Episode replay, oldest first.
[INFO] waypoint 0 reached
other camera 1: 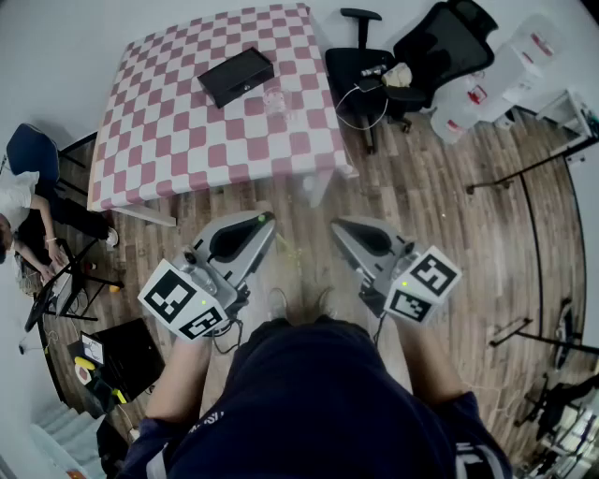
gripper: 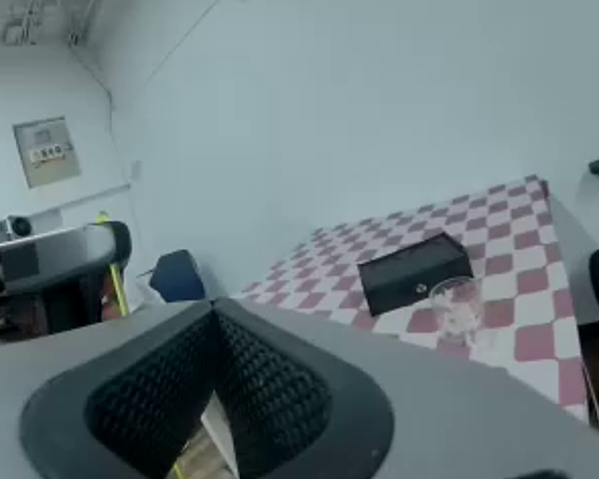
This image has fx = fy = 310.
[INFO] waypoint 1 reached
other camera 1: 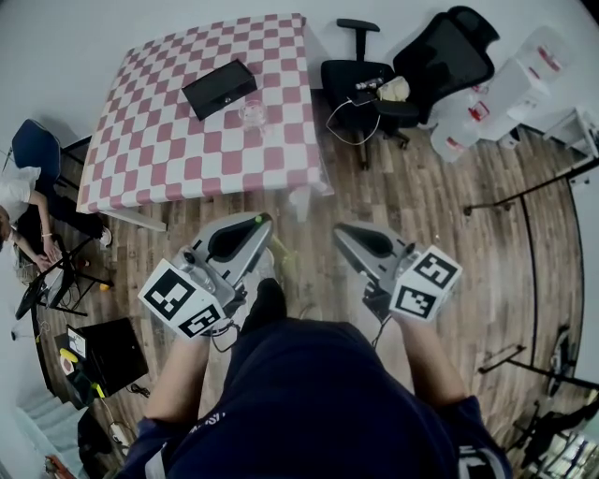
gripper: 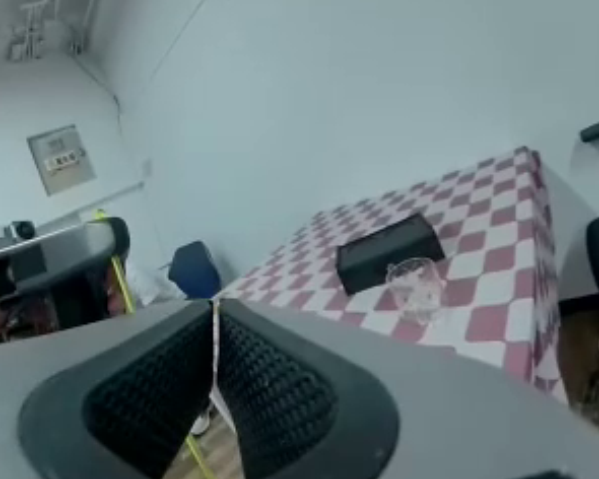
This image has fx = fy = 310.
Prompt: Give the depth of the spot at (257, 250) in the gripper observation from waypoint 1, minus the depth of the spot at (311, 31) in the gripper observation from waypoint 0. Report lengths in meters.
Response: 0.96 m

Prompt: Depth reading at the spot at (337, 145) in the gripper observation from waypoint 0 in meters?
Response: 1.37 m

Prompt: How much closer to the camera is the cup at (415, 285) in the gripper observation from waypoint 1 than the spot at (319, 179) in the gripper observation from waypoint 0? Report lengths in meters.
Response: 0.92 m

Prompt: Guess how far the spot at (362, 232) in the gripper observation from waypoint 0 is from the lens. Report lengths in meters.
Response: 1.33 m

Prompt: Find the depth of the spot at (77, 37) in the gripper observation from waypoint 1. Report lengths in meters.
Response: 1.94 m

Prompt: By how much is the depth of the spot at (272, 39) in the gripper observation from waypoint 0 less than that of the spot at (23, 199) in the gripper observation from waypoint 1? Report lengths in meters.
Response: 0.52 m

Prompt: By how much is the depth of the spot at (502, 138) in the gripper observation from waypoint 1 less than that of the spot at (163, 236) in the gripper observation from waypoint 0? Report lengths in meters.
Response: 1.46 m

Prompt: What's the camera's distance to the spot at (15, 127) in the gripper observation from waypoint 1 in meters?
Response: 1.71 m

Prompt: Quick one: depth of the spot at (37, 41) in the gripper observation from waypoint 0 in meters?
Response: 1.65 m

